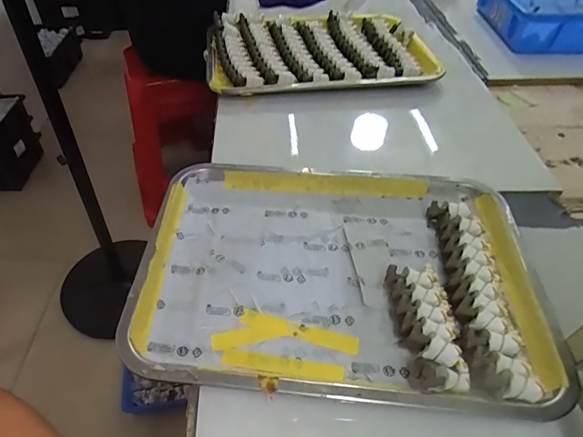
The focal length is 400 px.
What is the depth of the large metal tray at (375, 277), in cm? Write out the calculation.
Edges: (116, 332), (579, 381)
Physical span ≈ 43.2 cm
Span in pixels = sqrt((579 - 116)^2 + (381 - 332)^2) = 466 px
Distance from the camera = focal length * physical span / span in pixels = 400 * 43.2 / 466 = 37.1 cm
